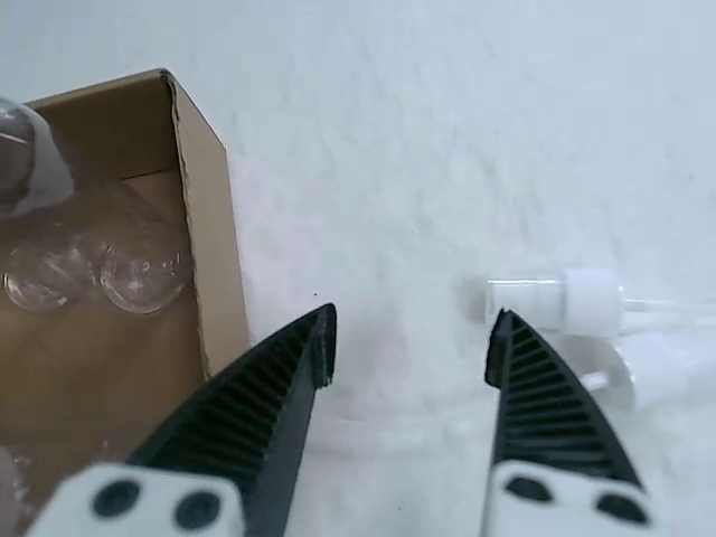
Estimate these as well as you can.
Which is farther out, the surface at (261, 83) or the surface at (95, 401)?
The surface at (261, 83), it's more distant.
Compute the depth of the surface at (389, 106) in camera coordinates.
23 cm, roughly.
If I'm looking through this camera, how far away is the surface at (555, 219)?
Approximately 20 cm.
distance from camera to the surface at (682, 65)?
It's 22 cm away.
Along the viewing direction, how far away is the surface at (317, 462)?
Its depth is about 18 cm.
